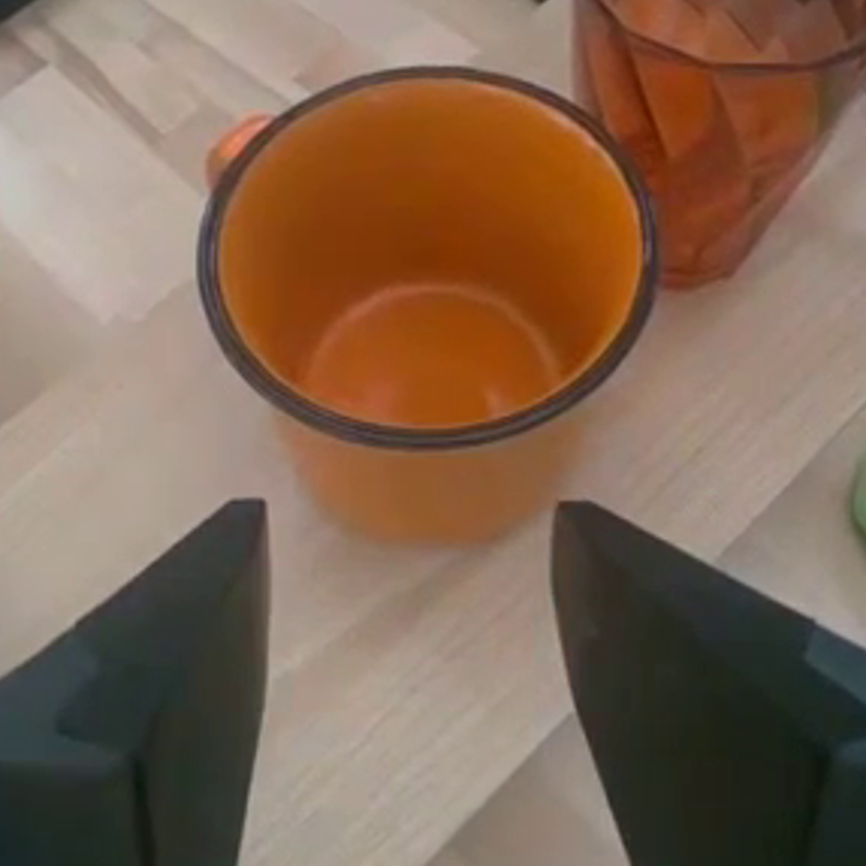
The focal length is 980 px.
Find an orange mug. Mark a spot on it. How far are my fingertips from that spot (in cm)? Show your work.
Where the fingertips would meet: pixel (435, 554), depth ≈ 10.9 cm
Orange mug: pixel (433, 230), depth ≈ 30.6 cm
Ahead = object depth − fingertip depth = 30.6 − 10.9 = 19.7 cm
Right of the fingertips ≈ 1.8 cm
Down from the fingertips ≈ -6.7 cm
Straight-line distance = √(ahead² + right² + down²) = √(19.7² + 1.8² + (-6.7)²) = 20.9 cm
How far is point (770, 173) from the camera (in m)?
0.274
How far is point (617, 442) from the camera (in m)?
0.316
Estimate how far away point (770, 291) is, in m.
0.335
